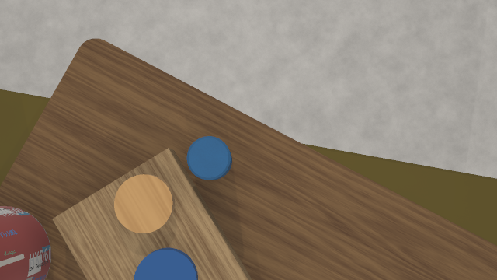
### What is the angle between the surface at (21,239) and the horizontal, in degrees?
90

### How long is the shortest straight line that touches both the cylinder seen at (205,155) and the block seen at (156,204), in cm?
0.6

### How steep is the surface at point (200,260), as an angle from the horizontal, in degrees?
0

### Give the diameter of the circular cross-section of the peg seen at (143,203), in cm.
4.0

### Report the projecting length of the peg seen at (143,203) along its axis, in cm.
1.0

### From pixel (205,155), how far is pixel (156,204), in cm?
4.8

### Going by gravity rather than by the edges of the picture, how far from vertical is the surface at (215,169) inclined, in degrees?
90

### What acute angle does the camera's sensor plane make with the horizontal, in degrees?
5

